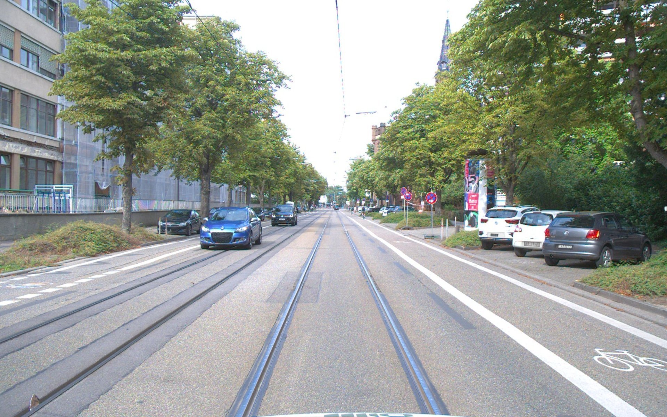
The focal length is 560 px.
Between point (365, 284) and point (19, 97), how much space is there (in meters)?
36.4

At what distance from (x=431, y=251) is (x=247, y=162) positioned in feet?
98.0

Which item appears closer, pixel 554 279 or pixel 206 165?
pixel 554 279

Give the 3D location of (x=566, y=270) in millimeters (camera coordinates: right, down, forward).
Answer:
(5721, 1576, 14130)

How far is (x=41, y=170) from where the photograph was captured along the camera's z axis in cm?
4424

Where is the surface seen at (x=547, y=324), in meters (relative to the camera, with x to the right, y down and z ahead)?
(2.87, 1.56, 7.70)

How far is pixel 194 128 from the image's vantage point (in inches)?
1298

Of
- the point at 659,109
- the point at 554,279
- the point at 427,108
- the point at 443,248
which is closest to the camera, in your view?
the point at 554,279

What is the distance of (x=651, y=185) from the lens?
66.6ft

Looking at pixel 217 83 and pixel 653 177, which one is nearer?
pixel 653 177

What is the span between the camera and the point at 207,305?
8607mm

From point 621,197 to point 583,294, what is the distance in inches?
582

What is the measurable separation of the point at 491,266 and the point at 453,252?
17.6ft

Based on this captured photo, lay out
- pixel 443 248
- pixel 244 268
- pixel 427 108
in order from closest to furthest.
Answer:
pixel 244 268
pixel 443 248
pixel 427 108

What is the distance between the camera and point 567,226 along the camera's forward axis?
1489cm

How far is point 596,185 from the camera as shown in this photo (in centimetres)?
2728

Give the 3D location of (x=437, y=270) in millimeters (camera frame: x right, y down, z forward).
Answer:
(2450, 1561, 13989)

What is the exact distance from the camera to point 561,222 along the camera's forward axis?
51.5 feet

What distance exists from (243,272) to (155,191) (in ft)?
174

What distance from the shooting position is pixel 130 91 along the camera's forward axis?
23.6 meters

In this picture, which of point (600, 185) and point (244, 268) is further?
point (600, 185)

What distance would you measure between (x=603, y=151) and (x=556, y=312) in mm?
42431

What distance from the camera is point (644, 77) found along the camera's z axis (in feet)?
50.7
